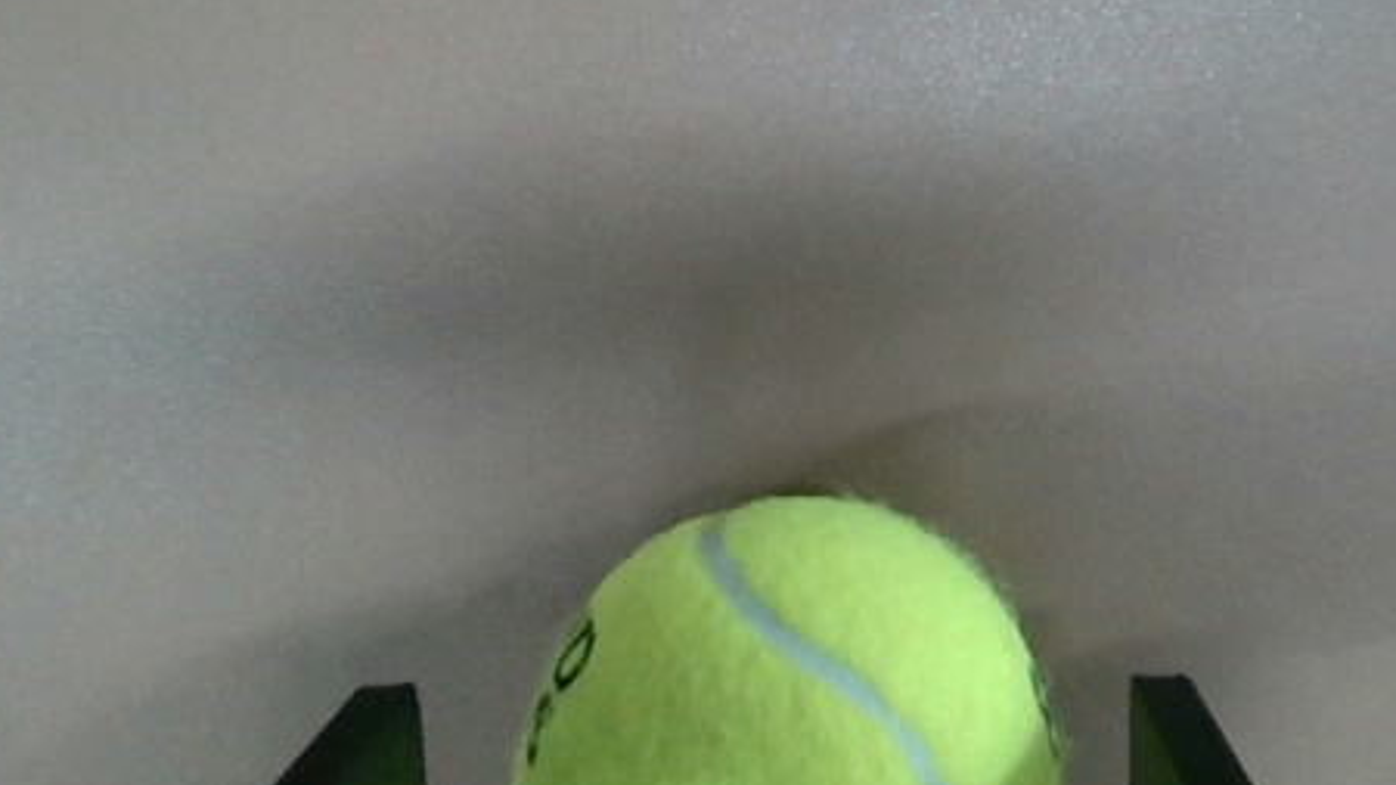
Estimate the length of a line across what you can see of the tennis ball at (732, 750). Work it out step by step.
Physical size ≈ 6.4 cm
Opposite edges: (519, 750), (1056, 750)
Apparent size = 1056 - 519 = 537 px
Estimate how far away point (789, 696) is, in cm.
13.0
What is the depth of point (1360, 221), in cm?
17.3
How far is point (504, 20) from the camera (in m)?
0.176
